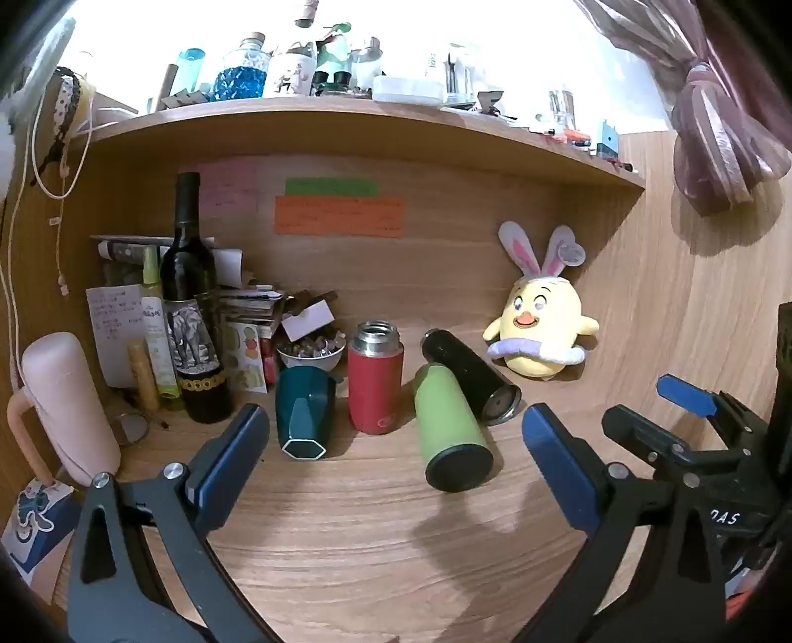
- If this image loads line by line from the bottom up, which of the wine bottle near column 191, row 296 or the green cup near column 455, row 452 appears on screen first?
= the green cup
- If I nudge the green cup away from the wine bottle near column 191, row 296, which way does it travel in the photo, right or left?
= right
- If this camera image were flipped horizontally twice, which side of the wine bottle near column 191, row 296 would the green cup be on: right or left?
= right
- Sorting by position in the frame with the lowest in the image listed first, which of the wine bottle near column 191, row 296 or the green cup comes first?
= the green cup
